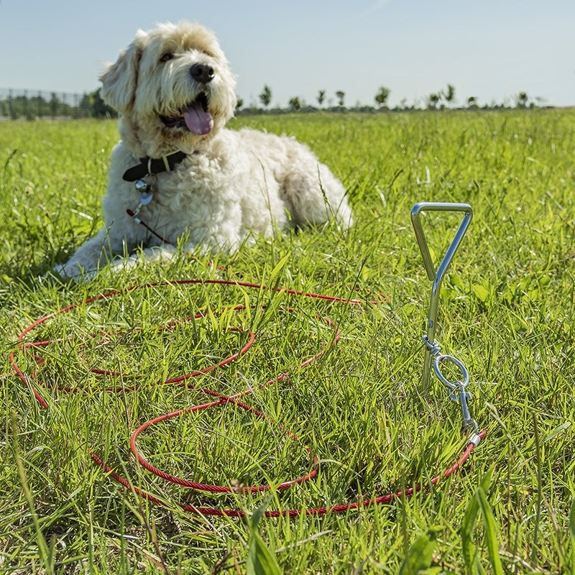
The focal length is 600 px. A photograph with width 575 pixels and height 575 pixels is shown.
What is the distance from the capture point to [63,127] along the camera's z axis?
67.5 ft

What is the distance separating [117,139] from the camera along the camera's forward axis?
1221 cm

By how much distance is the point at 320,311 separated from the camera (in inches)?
120

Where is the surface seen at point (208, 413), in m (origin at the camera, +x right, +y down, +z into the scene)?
(-0.29, 0.47, 2.24)

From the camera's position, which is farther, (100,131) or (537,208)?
(100,131)

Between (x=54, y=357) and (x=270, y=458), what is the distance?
112cm

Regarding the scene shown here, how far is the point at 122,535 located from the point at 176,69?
3543mm

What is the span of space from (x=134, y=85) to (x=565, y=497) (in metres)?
3.88

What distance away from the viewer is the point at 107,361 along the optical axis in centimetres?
261

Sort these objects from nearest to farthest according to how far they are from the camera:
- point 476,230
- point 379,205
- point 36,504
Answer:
point 36,504
point 476,230
point 379,205

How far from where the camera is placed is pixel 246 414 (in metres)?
2.22

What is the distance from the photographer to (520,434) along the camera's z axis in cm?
201

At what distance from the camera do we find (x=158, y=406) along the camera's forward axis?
223cm

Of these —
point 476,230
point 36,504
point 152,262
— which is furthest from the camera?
point 476,230

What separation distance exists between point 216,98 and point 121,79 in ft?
2.43

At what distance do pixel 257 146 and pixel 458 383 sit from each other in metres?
4.12

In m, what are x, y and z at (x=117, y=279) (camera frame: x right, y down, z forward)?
(-0.96, -0.05, 3.41)

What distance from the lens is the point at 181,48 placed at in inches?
173

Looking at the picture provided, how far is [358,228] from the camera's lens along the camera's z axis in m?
4.21

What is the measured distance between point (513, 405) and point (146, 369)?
4.65ft

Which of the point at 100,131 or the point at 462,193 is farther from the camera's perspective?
the point at 100,131

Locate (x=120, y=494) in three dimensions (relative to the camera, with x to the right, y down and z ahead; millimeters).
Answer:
(-391, 485, 1415)

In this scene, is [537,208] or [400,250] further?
[537,208]
